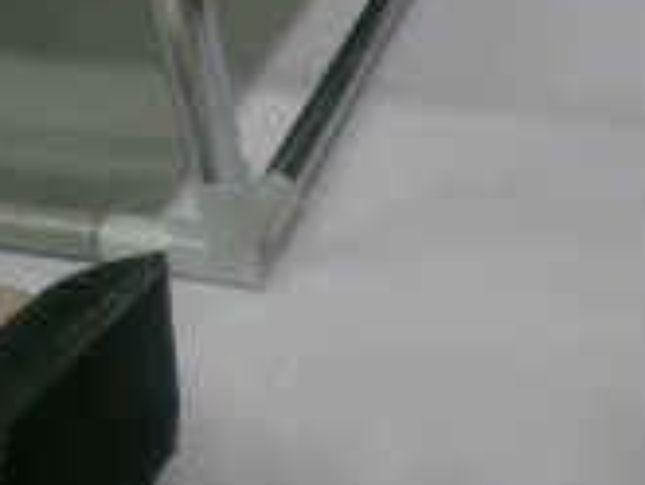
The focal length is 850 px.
Work out how far the spot seen at (549, 279) is from the camera's viewpoint. Give it in m. Return JSON. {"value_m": 0.175}
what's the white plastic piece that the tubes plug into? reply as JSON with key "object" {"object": "corner connector"}
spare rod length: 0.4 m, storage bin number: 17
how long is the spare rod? The spare rod is 0.4 m long.
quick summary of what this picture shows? A blurry close-up of the corner of a metal tube frame with a white plastic joint on a white surface, with a dark gripper finger at the lower left.
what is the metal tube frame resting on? It's resting on a plain white surface.
